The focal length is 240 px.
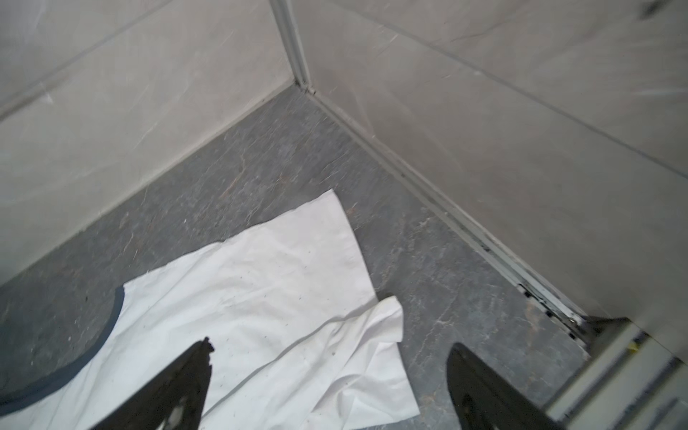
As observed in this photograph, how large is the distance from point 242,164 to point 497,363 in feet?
1.761

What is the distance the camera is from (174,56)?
0.472m

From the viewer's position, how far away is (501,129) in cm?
28.4

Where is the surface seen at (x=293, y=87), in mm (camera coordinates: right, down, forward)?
(-92, -301, 604)

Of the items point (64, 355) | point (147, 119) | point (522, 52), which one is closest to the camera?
point (522, 52)

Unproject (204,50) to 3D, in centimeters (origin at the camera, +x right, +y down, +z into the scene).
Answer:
(-25.7, -31.7, 49.3)

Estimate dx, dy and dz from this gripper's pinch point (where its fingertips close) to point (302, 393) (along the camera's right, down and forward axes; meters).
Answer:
(-0.035, 0.173, 0.229)

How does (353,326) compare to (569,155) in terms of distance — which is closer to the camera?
(569,155)

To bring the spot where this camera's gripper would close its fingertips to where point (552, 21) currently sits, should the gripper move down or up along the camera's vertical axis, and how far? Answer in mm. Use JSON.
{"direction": "up", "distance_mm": 198}

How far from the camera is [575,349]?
0.940 feet

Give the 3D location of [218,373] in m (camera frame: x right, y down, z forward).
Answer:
(-0.164, 0.219, 0.355)

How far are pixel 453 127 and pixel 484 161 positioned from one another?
2.46 inches

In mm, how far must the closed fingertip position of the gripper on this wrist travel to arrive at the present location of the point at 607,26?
280

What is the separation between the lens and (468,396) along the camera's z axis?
0.079 metres

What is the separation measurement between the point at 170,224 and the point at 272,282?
26.7cm

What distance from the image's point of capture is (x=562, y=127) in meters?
0.232

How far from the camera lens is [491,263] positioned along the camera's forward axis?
34.4 centimetres

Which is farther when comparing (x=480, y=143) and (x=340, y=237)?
(x=340, y=237)

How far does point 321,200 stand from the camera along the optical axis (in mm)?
447

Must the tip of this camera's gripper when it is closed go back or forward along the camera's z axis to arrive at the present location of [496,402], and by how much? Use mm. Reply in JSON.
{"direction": "back", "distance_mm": 29}

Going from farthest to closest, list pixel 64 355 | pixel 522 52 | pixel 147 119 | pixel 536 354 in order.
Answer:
pixel 147 119 > pixel 64 355 > pixel 536 354 > pixel 522 52

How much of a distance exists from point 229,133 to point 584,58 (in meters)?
0.594

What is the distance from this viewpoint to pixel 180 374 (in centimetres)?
7.5

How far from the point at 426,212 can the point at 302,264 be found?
0.221 m

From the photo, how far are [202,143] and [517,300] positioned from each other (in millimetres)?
673

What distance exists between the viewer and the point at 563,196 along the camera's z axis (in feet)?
0.885

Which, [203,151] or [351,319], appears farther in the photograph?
[203,151]
